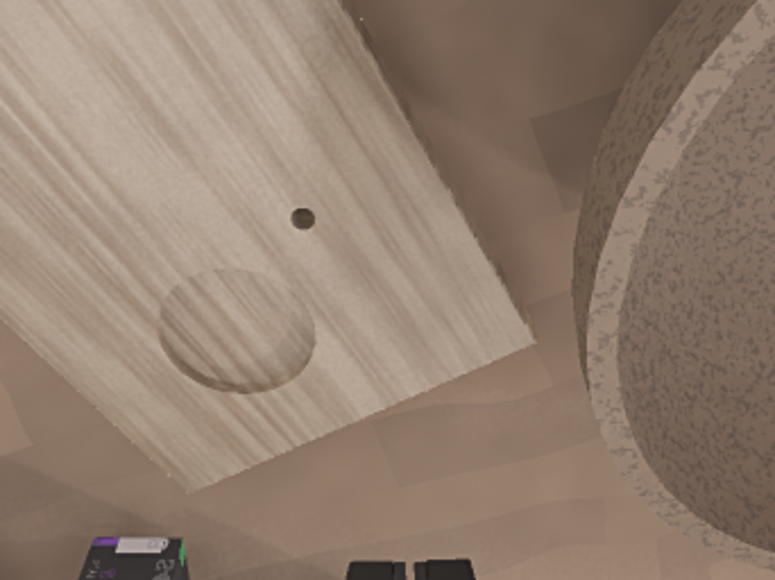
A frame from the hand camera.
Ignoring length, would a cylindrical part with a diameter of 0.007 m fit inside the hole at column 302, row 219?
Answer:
Nope.
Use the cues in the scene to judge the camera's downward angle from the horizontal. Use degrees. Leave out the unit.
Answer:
56
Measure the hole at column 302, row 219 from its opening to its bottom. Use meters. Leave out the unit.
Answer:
0.008
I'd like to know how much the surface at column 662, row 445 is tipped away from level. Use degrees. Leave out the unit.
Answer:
81
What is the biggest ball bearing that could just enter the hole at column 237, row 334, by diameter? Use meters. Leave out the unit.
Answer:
0.032
